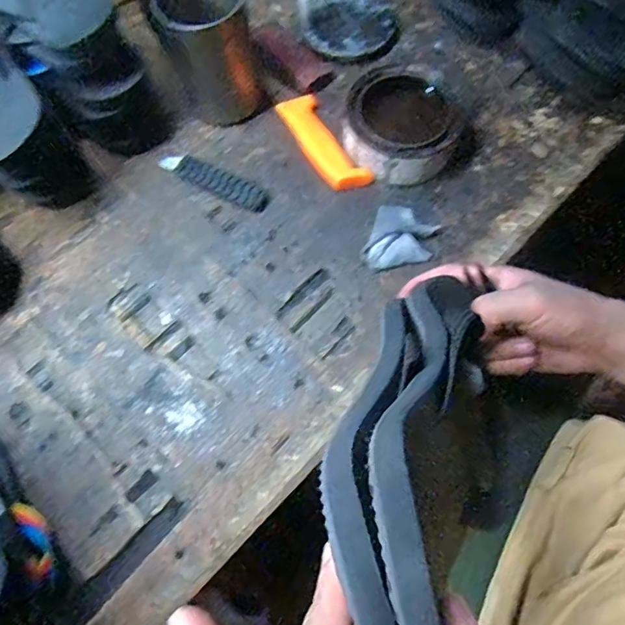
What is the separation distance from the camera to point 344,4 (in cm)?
54.3

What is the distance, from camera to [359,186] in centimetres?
48.5

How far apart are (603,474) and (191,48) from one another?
50.3 cm

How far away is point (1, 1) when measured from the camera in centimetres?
39.5

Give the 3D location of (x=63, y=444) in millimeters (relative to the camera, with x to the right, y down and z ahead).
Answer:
(-197, 105, 411)

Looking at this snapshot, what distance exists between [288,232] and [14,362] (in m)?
0.26

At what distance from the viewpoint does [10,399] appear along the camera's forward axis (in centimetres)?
42.1

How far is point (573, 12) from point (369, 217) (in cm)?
24.9

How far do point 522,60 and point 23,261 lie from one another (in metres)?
0.52

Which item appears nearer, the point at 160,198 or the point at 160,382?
the point at 160,382

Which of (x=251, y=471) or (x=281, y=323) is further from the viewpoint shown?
(x=281, y=323)

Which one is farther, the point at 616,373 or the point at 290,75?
the point at 290,75

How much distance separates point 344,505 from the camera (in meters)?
0.18

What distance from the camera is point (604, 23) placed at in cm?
43.8

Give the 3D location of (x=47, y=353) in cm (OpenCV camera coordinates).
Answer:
(-22.4, 3.4, 43.9)

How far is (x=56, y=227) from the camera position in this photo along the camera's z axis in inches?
19.18

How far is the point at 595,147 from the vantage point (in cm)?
50.8

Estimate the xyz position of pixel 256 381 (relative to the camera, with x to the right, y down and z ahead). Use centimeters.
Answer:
(-4.6, 5.6, 42.5)

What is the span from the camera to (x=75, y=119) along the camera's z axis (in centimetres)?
47.1

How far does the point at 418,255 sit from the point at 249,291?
15.0cm

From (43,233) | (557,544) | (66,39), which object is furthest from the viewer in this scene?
(43,233)

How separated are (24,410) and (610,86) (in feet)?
1.95

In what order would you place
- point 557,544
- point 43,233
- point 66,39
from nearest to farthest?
point 557,544
point 66,39
point 43,233
